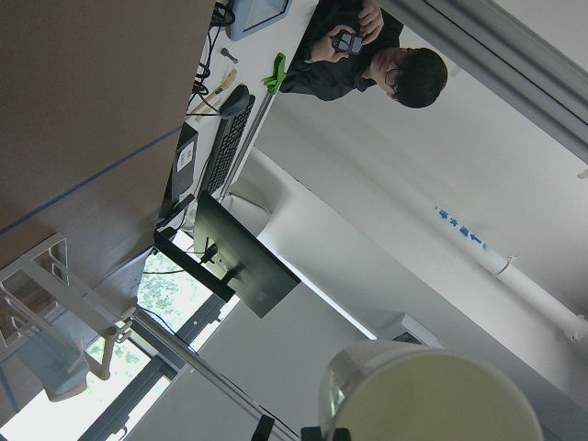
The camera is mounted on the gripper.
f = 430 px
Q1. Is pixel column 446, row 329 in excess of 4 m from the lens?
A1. no

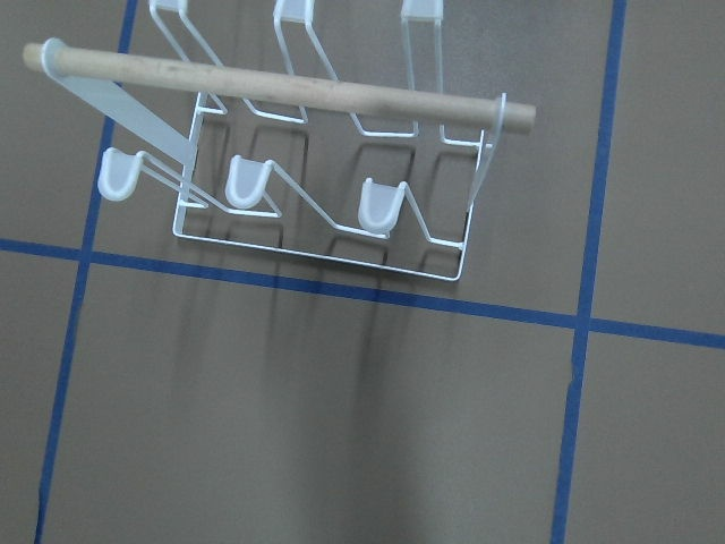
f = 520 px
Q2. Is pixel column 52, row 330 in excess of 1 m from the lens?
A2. no

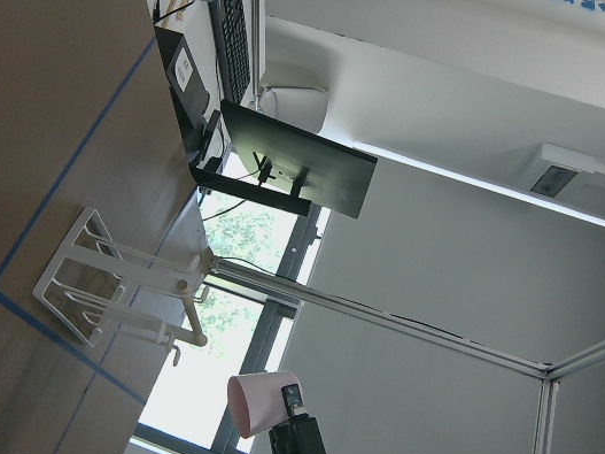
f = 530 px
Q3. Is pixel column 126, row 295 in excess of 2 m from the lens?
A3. no

